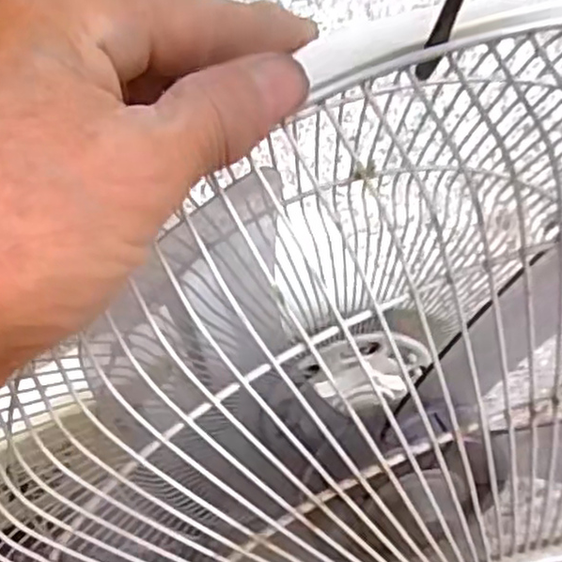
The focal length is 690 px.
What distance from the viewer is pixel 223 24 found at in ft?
0.575

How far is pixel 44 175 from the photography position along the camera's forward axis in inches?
5.04

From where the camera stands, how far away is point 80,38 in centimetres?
14.2

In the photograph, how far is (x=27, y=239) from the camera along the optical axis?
0.410 ft

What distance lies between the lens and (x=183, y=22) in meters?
0.166

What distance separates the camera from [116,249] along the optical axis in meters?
0.137

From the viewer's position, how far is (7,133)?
0.413 ft
